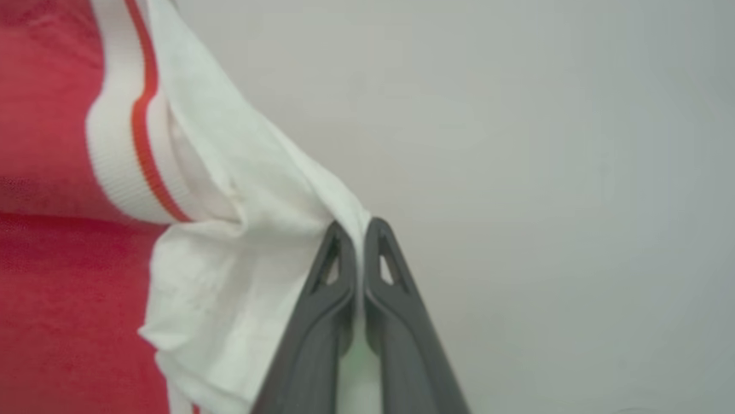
<question>Next, the distance between the surface at column 652, row 102 and the surface at column 424, row 137. (in millimeters)</question>
<answer>131 mm</answer>
<question>From this vantage point, how far off is the surface at column 462, row 133 in millimeters?</question>
<answer>241 mm</answer>
<question>The surface at column 462, row 133 and the surface at column 323, row 32: distance in millimeters?</question>
<answer>99 mm</answer>
<question>How far away from the viewer does the surface at column 424, row 137 sit in millimeters?</question>
<answer>242 mm</answer>
<question>I'm wondering how far the surface at column 459, row 30 is from the surface at column 510, row 57. (in millimeters)</question>
<answer>32 mm</answer>
<question>So how far away from us is the surface at column 323, row 32 in this picture in millimeters?</question>
<answer>240 mm</answer>
<question>Quick one: depth of the surface at column 652, row 102 in millimeters?</question>
<answer>237 mm</answer>
